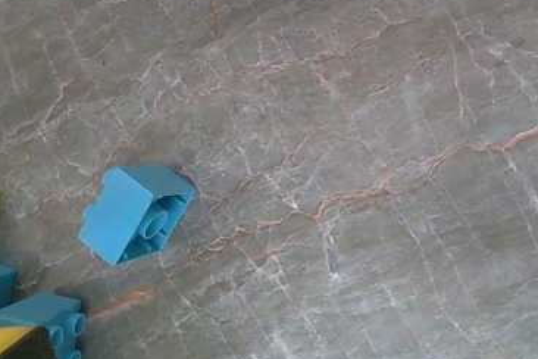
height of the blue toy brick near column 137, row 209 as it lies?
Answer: 3.2 cm
